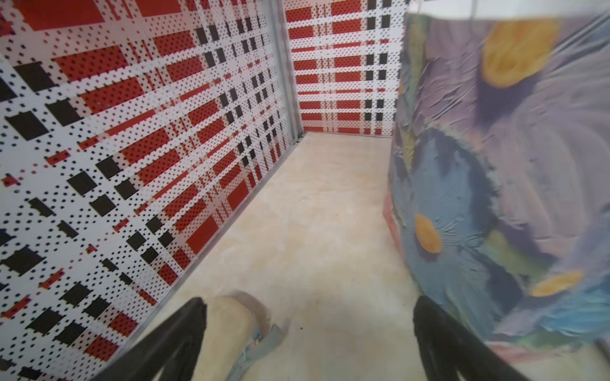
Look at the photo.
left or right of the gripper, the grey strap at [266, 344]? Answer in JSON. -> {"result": "left"}
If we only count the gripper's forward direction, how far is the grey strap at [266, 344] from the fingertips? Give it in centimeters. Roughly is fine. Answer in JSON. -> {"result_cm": 7}
